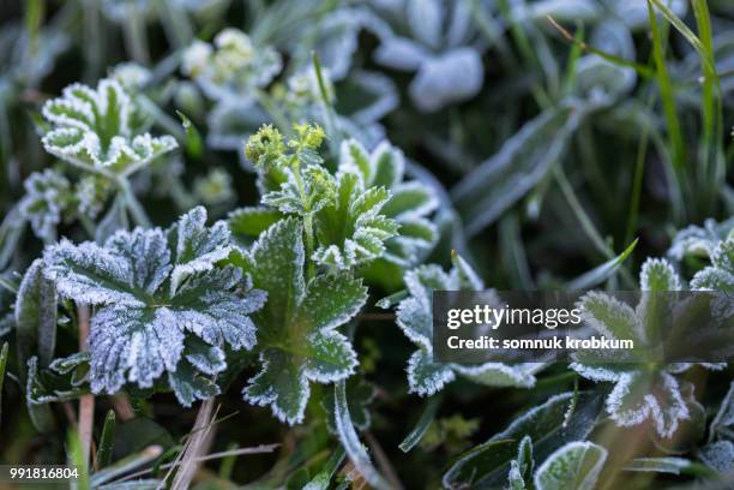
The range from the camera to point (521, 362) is 30.2 cm.
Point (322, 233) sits 29.0 cm from the camera.
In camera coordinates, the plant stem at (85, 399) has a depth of 30.3 cm.
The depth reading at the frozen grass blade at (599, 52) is 31.0 cm.
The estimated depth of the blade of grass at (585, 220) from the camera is 32.6 cm.
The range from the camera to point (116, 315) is 27.9 cm.
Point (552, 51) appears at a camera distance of 38.6 cm.
